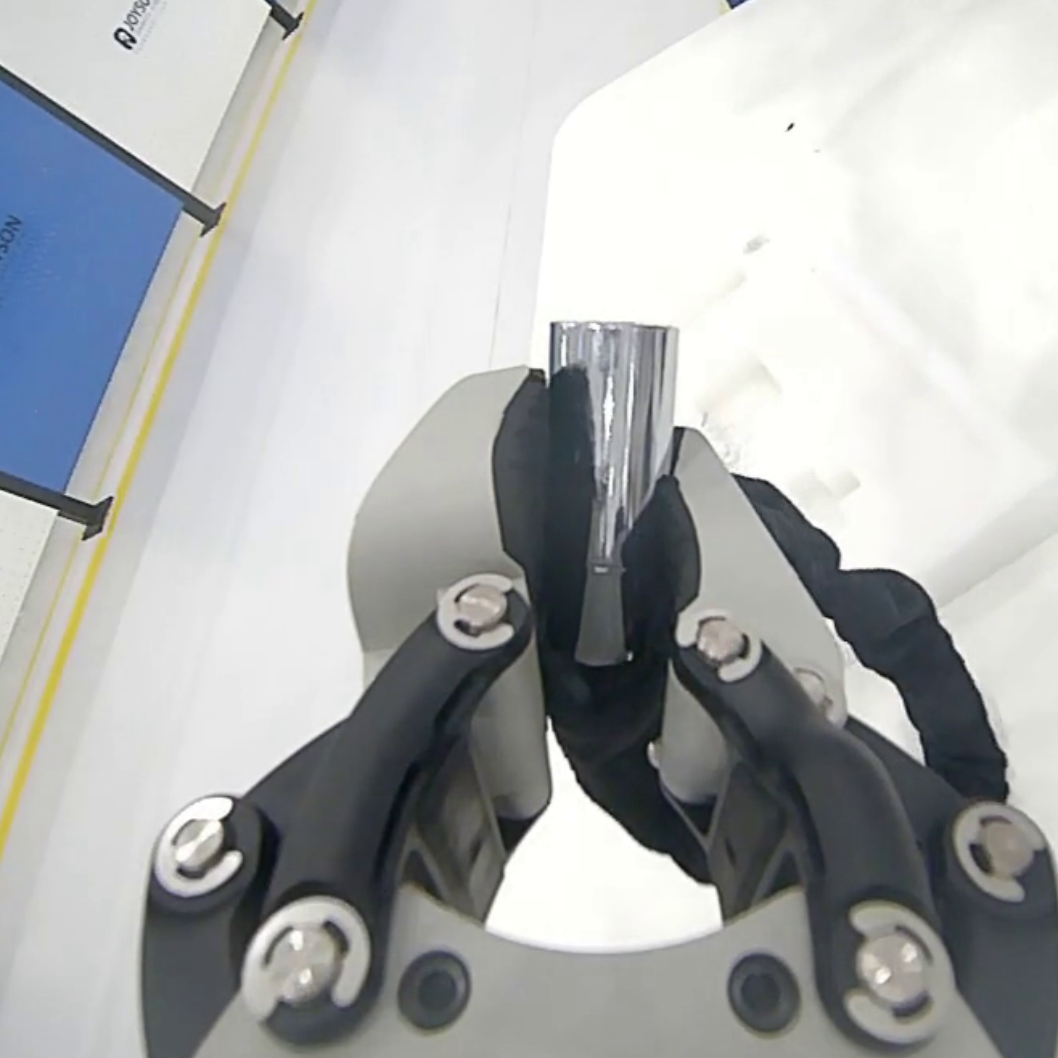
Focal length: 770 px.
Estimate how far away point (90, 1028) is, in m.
1.537
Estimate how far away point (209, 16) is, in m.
3.690
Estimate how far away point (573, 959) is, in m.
0.061
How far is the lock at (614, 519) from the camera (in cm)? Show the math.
Real span: about 4.8 cm
Endpoints: (614, 323), (614, 664)
Span in pixels = 664 - 323 = 341 px
Depth = focal length * real span / span in pixels = 770 * 4.8 / 341 = 10.8 cm
